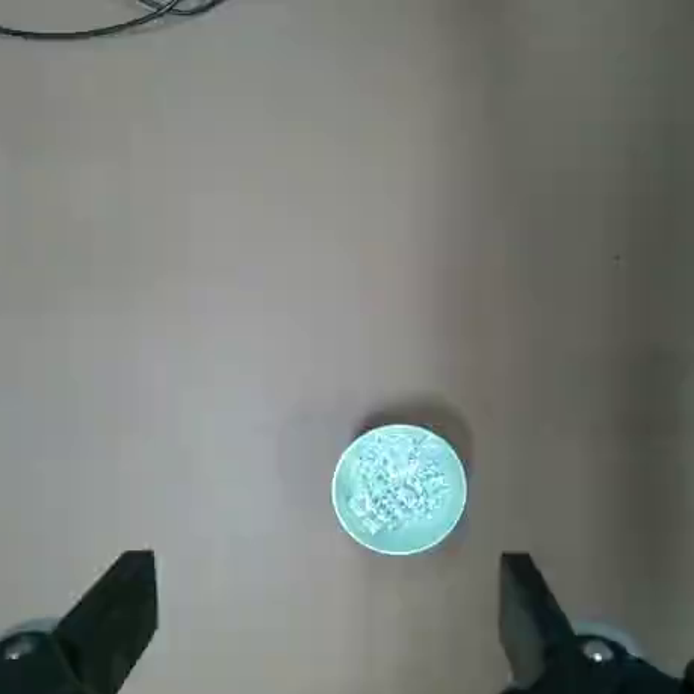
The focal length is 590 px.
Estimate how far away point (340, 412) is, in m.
0.64
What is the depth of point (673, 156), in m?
0.61
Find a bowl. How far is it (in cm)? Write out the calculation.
Location: (442, 520)
Endpoints: (331, 489), (466, 489)
Size in pixels = 466 - 331 = 135 px
True size ≈ 13.8 cm
Distance = focal length × true size / size in pixels = 590 × 13.8 / 135 = 60.3 cm
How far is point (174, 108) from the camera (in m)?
0.60
